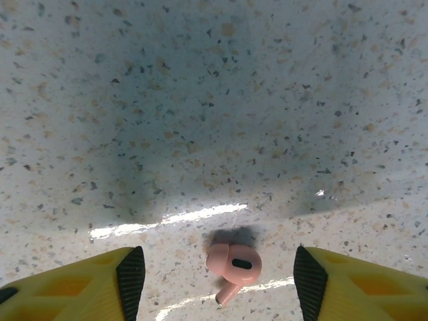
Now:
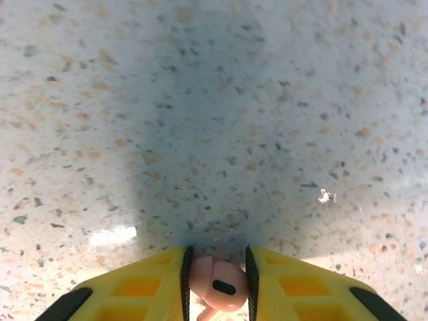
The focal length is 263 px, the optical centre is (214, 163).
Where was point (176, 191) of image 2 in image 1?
[212, 176]
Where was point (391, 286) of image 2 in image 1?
[390, 260]
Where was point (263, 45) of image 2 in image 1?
[291, 54]
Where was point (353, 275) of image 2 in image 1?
[358, 251]
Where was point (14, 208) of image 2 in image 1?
[73, 191]
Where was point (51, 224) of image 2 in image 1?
[103, 205]
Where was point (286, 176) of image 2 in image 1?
[305, 164]
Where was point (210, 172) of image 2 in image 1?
[242, 160]
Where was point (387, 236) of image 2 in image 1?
[388, 216]
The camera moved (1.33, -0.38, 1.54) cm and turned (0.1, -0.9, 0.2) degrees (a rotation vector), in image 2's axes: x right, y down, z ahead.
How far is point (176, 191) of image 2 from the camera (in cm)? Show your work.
Same point in image 1: (212, 176)
Lens distortion: small
With the camera's turn undone = (212, 176) rotated by (-0.1, 0.9, -0.2) degrees = (216, 176)
Disparity in x = 216 - 176 = 40 px
Pixels from centre = 216 - 214 = 2 px
Depth = (focal length * move right - pixels from centre * move ahead) / disparity = (263 * 1.33 - 2 * 1.54) / 40 = (349.79 - 3.08) / 40 = 346.71 / 40 = 8.7 cm
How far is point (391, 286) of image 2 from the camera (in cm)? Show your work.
Same point in image 1: (390, 260)
Lens distortion: small
With the camera's turn undone = (390, 260) rotated by (-0.1, 0.9, -0.2) degrees = (397, 261)
Disparity in y = 261 - 286 = -25 px
Pixels from centre = 261 - 163 = 98 px
Depth = (focal length * move down - pixels from centre * move ahead) / disparity = (263 * (-0.38) - 98 * 1.54) / (-25) = (-99.94 - 150.92) / (-25) = -250.86 / (-25) = 10.0 cm
